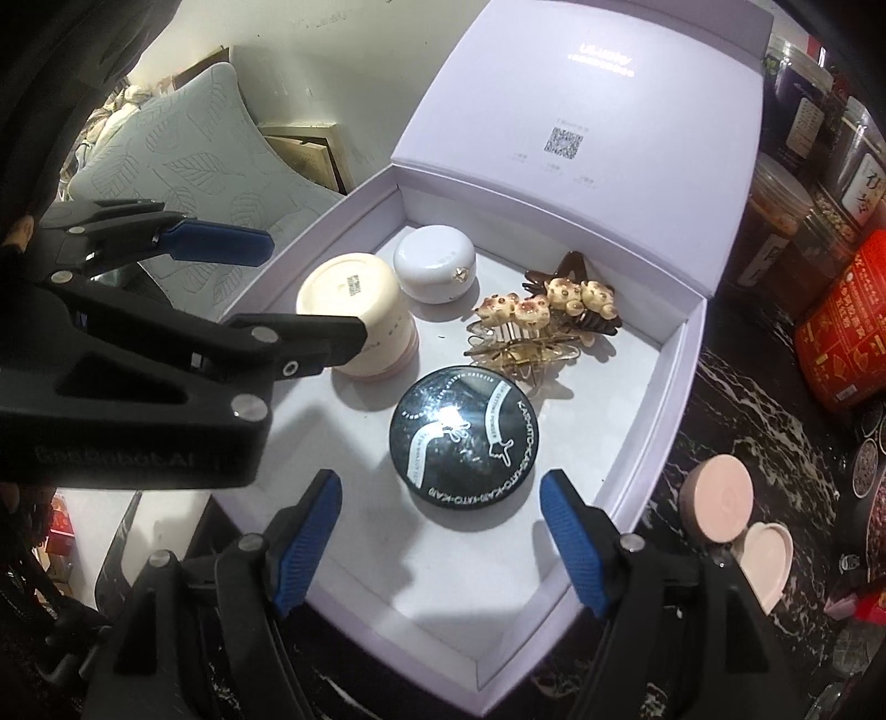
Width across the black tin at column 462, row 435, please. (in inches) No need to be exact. I'd put it at 3 inches.
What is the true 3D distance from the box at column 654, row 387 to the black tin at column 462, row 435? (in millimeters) Roughly 113 millimeters in a straight line.
